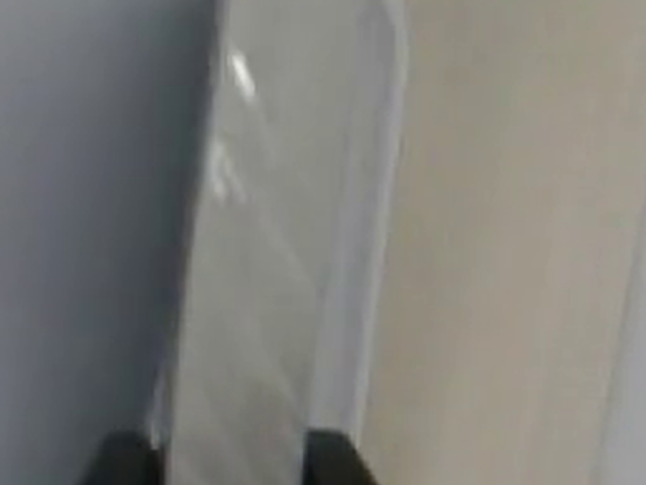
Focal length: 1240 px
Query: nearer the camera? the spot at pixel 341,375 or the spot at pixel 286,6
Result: the spot at pixel 286,6
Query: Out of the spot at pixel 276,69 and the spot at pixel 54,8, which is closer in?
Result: the spot at pixel 276,69
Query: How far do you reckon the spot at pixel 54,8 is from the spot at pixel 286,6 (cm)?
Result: roughly 18.4 centimetres
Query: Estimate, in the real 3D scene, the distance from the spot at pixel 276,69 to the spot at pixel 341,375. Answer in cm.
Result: roughly 27.2 centimetres
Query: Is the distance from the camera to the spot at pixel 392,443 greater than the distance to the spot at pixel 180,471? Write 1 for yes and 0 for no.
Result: 1
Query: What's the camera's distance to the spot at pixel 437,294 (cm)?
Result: roughly 41.7 centimetres
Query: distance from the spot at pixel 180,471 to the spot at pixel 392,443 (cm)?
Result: roughly 31.1 centimetres
